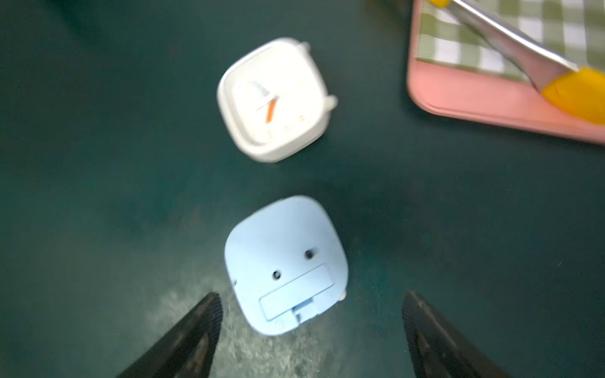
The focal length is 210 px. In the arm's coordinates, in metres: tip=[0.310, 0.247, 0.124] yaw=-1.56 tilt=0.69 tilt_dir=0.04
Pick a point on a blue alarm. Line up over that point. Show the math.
Blue alarm: pixel (284, 258)
Going straight down, the gripper lands at: (309, 275)
Offset right in the image ≈ -0.021 m
Offset up in the image ≈ 0.012 m
Image right, in the arm's axes = (cos(yaw), sin(yaw)) = (cos(-1.56), sin(-1.56)) = (0.011, -1.000)
Image up, in the arm's axes = (-sin(yaw), cos(yaw)) = (1.000, 0.011)
Move = offset right × image right + offset up × image up = -0.021 × (0.011, -1.000) + 0.012 × (1.000, 0.011) = (0.012, 0.021) m
Target = tip + move = (0.310, 0.247) + (0.012, 0.021) = (0.322, 0.268) m
Length of the move = √(0.012² + 0.021²) = 0.024 m
Lined up already (within 0.02 m)? 0.024 ≥ 0.02, so no
